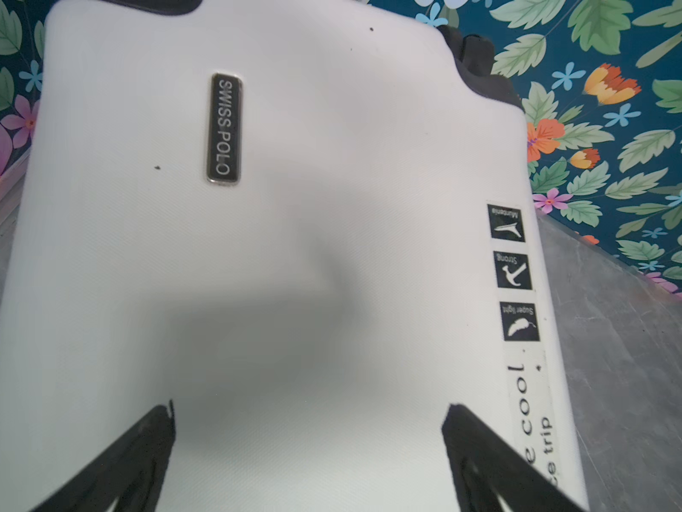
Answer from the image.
Prompt: Tell me how far into the scene the spot at pixel (549, 110) sits, measured from the camera.
A) 44 centimetres B) 78 centimetres C) 24 centimetres
Response: A) 44 centimetres

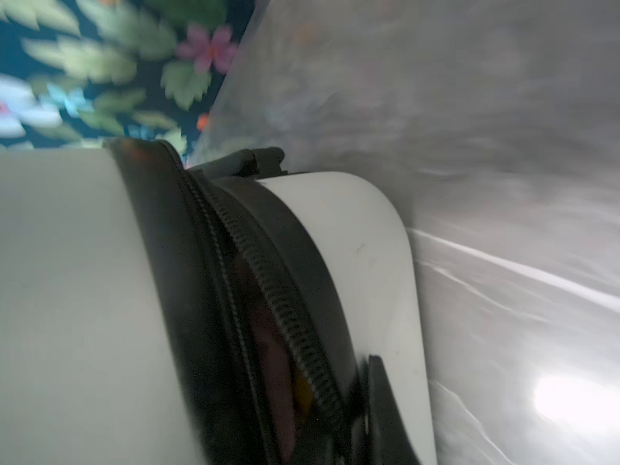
Prompt: Tell me how far into the scene the spot at pixel (59, 210) sits, measured from the camera.
A) 11 centimetres B) 7 centimetres
Response: B) 7 centimetres

